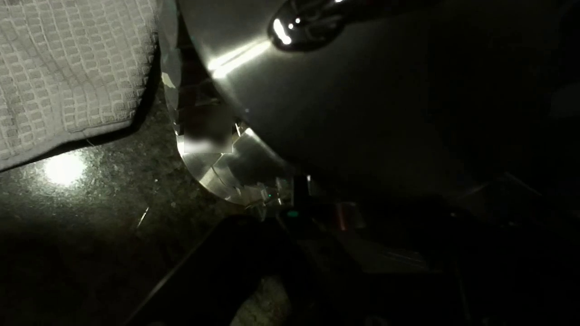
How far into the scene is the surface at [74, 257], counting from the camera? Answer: ~37.8 centimetres
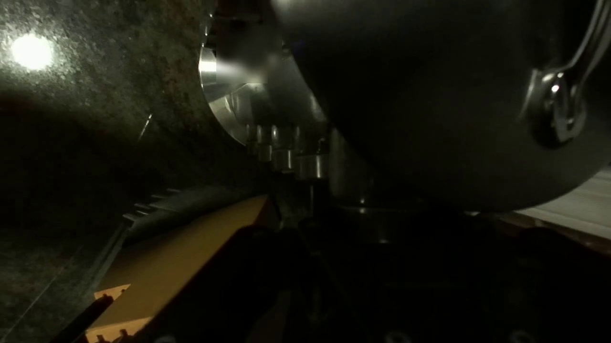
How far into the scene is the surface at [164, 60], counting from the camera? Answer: ~38.4 centimetres
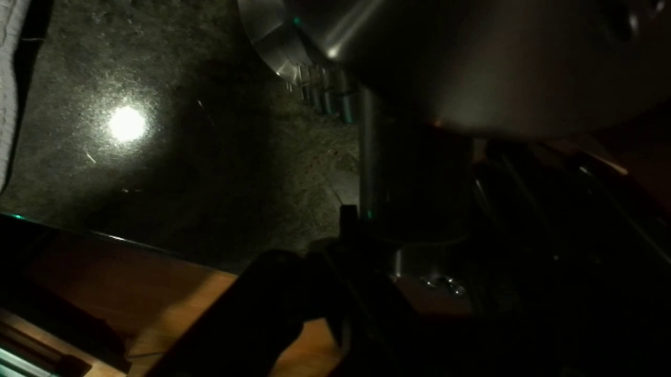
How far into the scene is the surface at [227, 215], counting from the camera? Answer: ~44.5 centimetres
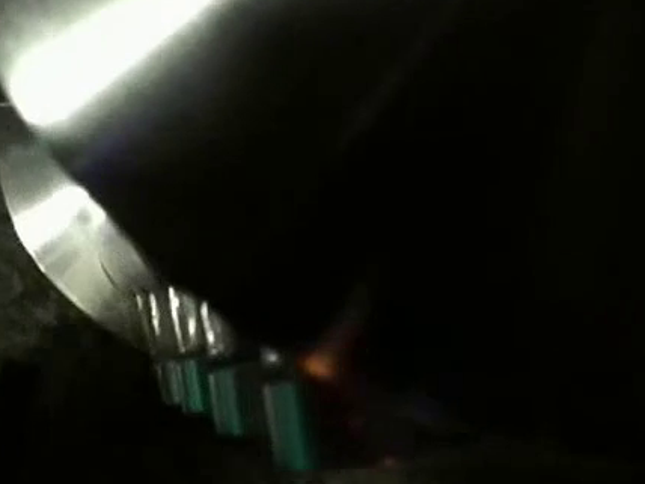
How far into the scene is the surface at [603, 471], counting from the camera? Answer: ~48.6 centimetres
